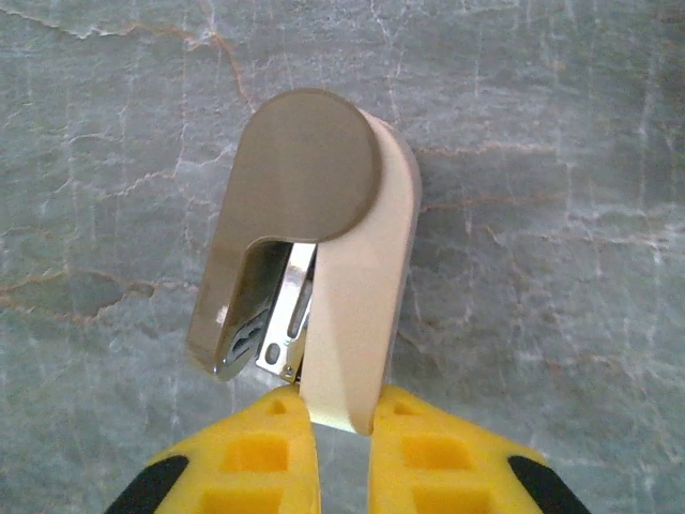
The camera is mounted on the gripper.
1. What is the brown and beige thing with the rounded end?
It is a small stapler.
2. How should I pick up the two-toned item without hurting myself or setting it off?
Hold it gently by its outer sides, keep fingers out of the open gap, and avoid squeezing the two halves together.
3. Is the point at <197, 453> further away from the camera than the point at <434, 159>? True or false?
false
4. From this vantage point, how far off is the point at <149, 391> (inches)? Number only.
6
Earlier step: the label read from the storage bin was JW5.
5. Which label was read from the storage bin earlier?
The label read from the storage bin was JW5.
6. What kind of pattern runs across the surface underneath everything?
The grey-green surface has a stone-like pattern of thin white and rusty-brown veins.
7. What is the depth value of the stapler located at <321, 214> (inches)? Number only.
3
